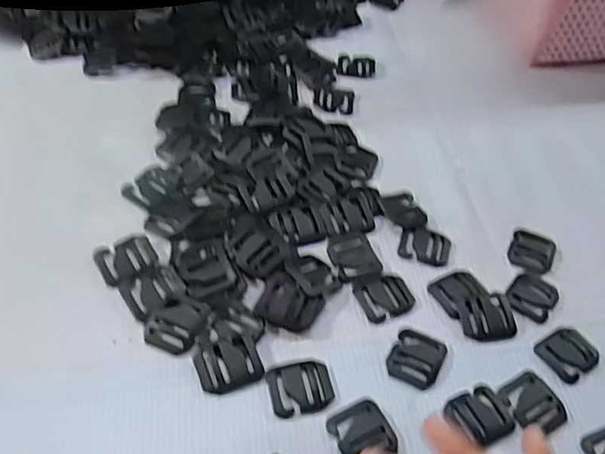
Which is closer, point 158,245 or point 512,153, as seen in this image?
point 158,245

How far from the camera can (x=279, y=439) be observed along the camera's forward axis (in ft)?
1.030

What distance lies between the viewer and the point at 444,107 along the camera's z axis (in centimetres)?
50.4

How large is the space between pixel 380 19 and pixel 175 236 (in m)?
0.342

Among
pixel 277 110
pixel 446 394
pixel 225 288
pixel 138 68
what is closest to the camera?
pixel 446 394

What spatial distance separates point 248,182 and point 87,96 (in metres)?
0.173

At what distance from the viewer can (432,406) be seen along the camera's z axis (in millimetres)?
329

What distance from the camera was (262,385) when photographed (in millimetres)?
333

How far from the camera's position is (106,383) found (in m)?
0.334

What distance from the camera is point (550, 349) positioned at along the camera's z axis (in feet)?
1.166

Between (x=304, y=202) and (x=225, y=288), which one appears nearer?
(x=225, y=288)

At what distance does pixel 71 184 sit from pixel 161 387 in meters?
0.174

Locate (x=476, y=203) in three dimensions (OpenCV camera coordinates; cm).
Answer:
(13.1, -1.8, 44.0)

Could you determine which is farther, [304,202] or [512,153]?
[512,153]

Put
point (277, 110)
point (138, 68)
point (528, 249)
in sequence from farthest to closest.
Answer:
point (138, 68), point (277, 110), point (528, 249)

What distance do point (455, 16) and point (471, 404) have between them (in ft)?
1.381

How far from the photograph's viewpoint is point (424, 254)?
402 millimetres

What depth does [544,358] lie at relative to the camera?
35.2 centimetres

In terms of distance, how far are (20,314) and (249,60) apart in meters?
0.288

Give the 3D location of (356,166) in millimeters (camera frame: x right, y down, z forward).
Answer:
(42, -47, 453)

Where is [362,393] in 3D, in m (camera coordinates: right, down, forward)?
(0.034, 0.094, 0.332)

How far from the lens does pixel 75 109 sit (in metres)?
0.485

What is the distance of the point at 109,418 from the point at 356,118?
0.984 ft
